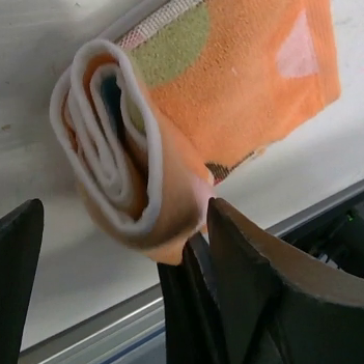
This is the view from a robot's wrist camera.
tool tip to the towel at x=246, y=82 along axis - 0.068 m
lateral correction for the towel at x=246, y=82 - right
